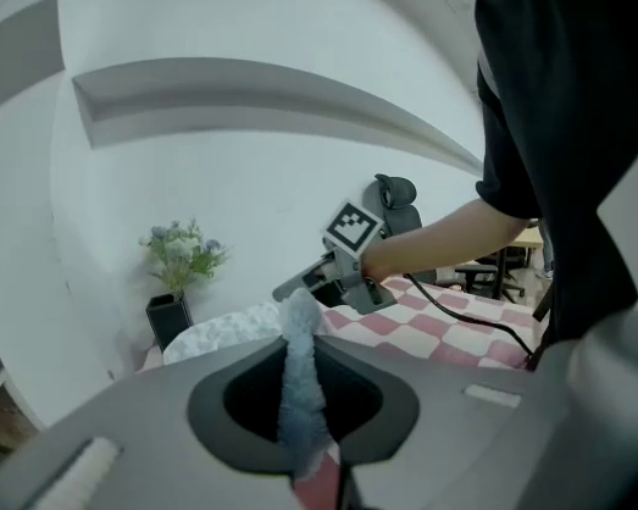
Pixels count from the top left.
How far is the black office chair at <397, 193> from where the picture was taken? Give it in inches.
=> Estimated at 30.2 inches.
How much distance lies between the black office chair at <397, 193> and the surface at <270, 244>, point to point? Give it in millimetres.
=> I get 584 millimetres.
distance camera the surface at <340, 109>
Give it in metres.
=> Around 0.691 metres.
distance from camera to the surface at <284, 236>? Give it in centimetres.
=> Roughly 62.4 centimetres.
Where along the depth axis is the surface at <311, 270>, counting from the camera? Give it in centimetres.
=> 26.5 centimetres from the camera.
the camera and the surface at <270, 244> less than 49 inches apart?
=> yes
